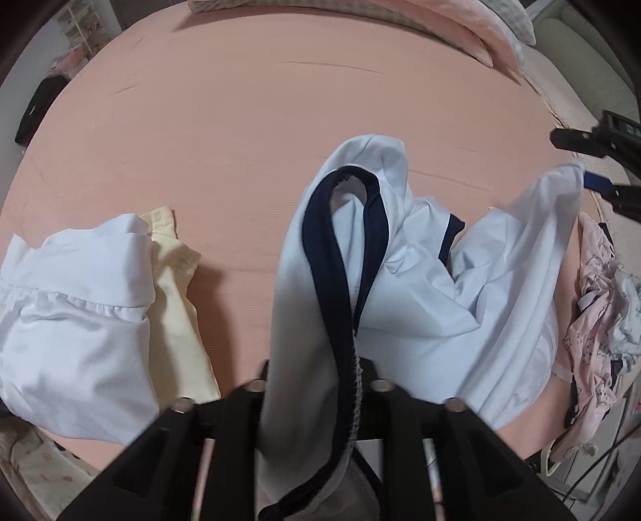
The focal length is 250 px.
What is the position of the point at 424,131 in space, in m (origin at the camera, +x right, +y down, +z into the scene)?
(0.142, -0.191, 0.268)

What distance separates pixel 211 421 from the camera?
64 millimetres

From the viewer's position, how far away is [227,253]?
0.222 metres

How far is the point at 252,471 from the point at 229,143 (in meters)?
0.299

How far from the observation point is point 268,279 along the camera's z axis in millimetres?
219

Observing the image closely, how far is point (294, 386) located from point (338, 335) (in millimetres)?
23

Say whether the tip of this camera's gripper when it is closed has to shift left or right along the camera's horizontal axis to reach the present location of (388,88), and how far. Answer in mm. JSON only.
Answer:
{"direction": "right", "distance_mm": 105}

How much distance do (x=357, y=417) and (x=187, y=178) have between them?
278mm

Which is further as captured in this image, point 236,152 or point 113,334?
point 236,152

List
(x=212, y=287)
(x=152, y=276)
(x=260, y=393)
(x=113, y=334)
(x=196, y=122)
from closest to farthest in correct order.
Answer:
(x=260, y=393), (x=113, y=334), (x=152, y=276), (x=212, y=287), (x=196, y=122)

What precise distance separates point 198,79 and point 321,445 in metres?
0.474

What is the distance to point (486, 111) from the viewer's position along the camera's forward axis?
29.7 centimetres

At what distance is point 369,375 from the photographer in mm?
84

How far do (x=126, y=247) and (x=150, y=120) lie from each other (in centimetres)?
29.0

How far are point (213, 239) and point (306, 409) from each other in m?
0.196

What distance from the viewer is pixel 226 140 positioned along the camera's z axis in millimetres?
248

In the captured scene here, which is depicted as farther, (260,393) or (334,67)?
(334,67)

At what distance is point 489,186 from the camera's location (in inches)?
10.16

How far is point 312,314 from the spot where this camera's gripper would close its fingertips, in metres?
0.050

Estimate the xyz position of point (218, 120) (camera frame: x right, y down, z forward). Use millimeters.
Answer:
(-128, -198, 255)

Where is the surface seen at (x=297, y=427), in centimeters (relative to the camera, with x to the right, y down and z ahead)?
(-0.7, 4.9, 6.9)

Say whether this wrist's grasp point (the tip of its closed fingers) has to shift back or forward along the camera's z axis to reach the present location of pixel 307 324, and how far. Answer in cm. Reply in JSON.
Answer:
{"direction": "back", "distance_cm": 4.7}

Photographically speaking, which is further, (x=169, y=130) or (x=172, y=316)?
(x=169, y=130)

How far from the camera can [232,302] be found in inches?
8.39

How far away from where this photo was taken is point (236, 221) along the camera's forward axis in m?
0.228

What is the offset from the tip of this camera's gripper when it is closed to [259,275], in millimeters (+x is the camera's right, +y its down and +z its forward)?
(-53, -34, 89)

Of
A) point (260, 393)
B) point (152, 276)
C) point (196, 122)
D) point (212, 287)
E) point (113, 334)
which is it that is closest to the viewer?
point (260, 393)
